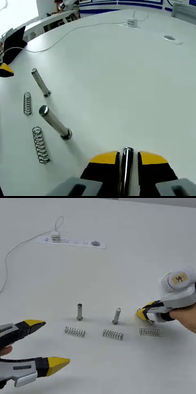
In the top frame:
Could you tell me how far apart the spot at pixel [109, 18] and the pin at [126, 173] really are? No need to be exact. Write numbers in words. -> twenty-eight inches
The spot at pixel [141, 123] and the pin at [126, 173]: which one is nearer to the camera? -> the pin at [126, 173]
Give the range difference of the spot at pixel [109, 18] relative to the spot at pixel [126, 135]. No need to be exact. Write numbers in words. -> seventeen inches
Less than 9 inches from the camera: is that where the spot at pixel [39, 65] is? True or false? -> false
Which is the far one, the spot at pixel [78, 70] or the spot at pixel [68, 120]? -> the spot at pixel [78, 70]
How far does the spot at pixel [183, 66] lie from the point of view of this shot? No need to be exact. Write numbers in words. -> eight inches
